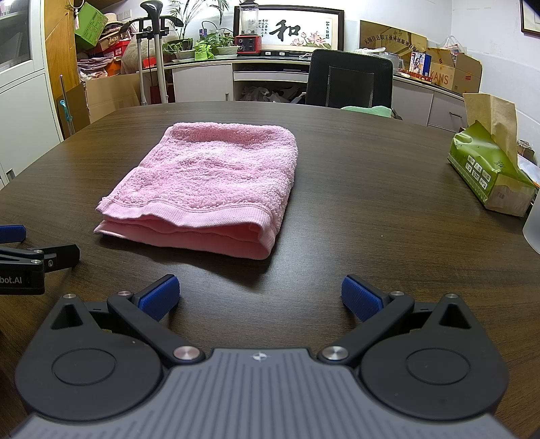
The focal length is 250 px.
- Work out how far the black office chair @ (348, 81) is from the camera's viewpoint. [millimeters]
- About 1097 millimeters from the camera.
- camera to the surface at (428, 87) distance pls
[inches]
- About 45.2 inches.
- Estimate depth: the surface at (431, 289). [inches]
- Estimated at 5.9 inches.
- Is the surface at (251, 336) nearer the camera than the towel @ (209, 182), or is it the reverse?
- The surface at (251, 336) is in front.
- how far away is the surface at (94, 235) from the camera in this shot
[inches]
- Roughly 7.5 inches from the viewpoint.
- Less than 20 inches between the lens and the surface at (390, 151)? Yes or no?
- yes
